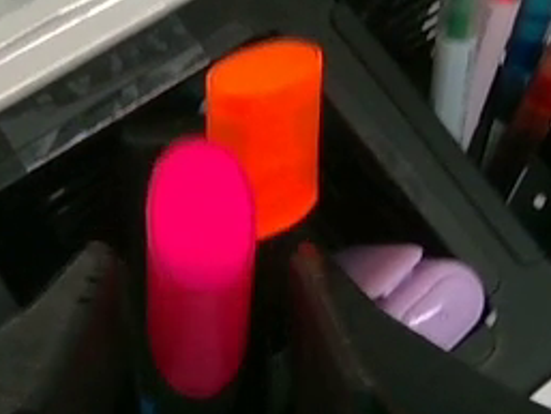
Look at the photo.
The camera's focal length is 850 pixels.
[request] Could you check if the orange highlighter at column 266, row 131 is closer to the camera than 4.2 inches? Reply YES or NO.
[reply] NO
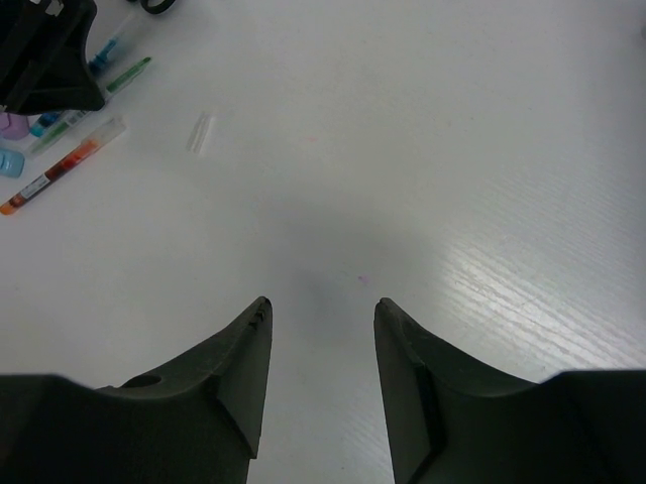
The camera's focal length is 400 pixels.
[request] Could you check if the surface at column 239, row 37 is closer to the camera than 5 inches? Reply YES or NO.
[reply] NO
